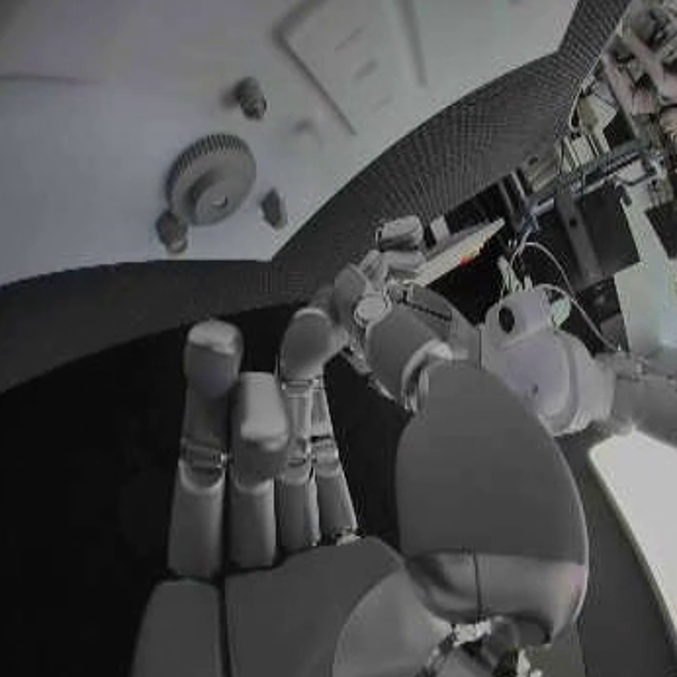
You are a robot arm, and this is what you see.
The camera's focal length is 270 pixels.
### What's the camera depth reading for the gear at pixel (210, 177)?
14.1 cm

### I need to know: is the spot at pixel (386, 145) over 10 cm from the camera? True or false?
true

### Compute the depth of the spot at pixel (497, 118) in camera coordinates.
26.3 cm

